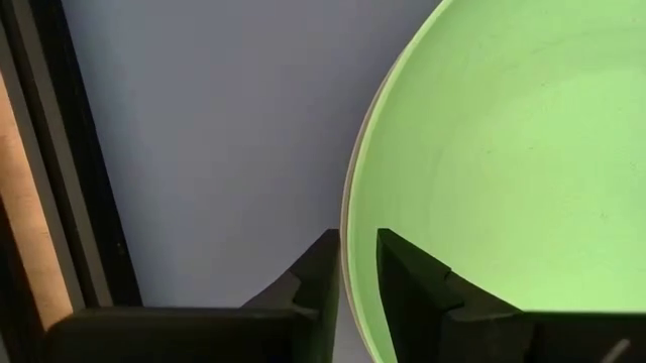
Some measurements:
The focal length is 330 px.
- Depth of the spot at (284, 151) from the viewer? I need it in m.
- about 0.169m
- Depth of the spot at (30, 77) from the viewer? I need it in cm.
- about 16.0cm
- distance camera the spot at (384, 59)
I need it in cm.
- about 16.1cm
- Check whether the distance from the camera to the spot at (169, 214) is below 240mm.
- yes
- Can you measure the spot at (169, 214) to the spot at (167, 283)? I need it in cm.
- about 4.0cm
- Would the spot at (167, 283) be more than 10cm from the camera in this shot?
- yes
